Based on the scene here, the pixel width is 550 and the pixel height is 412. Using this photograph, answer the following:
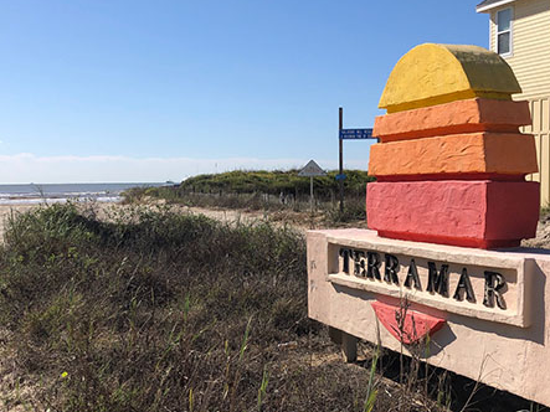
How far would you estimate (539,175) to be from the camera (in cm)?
1842

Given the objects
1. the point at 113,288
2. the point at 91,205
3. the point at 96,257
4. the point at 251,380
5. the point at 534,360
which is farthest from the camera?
the point at 91,205

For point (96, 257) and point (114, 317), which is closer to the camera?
point (114, 317)

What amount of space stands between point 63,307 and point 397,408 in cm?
373

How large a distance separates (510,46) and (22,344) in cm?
1748

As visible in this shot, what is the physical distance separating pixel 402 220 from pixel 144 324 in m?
2.45

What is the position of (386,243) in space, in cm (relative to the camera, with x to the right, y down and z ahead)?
(91, 31, 581)

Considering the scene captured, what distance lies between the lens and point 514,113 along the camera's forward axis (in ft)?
16.9

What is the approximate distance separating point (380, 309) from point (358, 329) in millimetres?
534

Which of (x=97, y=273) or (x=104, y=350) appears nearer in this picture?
(x=104, y=350)

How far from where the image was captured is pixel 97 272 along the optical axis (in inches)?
333

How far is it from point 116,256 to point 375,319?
4706 mm

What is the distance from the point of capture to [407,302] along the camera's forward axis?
532cm

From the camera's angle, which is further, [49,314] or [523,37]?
[523,37]

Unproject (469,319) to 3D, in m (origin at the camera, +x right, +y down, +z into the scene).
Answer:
(1.33, 0.78, 4.81)

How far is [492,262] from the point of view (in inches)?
178

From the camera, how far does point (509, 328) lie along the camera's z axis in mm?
4467

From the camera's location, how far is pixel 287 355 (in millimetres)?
6826

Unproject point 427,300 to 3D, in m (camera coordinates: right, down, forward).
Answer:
(1.12, 0.70, 5.19)

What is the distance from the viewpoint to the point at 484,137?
16.4 feet

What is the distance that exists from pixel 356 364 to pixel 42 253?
4.84m

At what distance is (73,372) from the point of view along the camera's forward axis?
189 inches

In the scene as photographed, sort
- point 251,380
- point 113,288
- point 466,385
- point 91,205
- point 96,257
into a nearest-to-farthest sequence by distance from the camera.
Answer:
1. point 251,380
2. point 466,385
3. point 113,288
4. point 96,257
5. point 91,205
